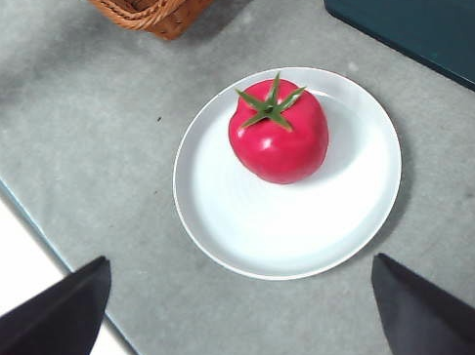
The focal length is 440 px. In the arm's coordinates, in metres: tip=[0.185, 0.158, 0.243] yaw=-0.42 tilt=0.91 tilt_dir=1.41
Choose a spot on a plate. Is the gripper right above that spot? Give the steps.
Plate: pixel (243, 224)
Where the gripper would land: (335, 350)
Offset right in the picture ≈ -0.064 m
Offset up in the picture ≈ 0.094 m
Picture right, in the arm's axes = (cos(yaw), sin(yaw)) = (cos(-0.42), sin(-0.42)) = (0.913, -0.408)
Picture up, in the arm's axes = (-sin(yaw), cos(yaw)) = (0.408, 0.913)
Move = offset right × picture right + offset up × picture up = -0.064 × (0.913, -0.408) + 0.094 × (0.408, 0.913) = (-0.020, 0.112) m
Goal = tip + move = (0.185, 0.158) + (-0.020, 0.112) = (0.165, 0.270) m
Length of the move = √((-0.020)² + 0.112²) = 0.114 m
Lined up (within 0.02 m)? 0.114 ≥ 0.02, so no
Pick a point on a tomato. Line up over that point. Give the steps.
Tomato: pixel (280, 131)
Where the gripper would land: (335, 350)
Offset right in the picture ≈ -0.018 m
Offset up in the picture ≈ 0.138 m
Picture right, in the arm's axes = (cos(yaw), sin(yaw)) = (cos(-0.42), sin(-0.42)) = (0.913, -0.408)
Picture up, in the arm's axes = (-sin(yaw), cos(yaw)) = (0.408, 0.913)
Move = offset right × picture right + offset up × picture up = -0.018 × (0.913, -0.408) + 0.138 × (0.408, 0.913) = (0.040, 0.133) m
Goal = tip + move = (0.185, 0.158) + (0.040, 0.133) = (0.225, 0.291) m
Length of the move = √(0.040² + 0.133²) = 0.139 m
Lined up before the move (within 0.02 m)? 0.139 ≥ 0.02, so no
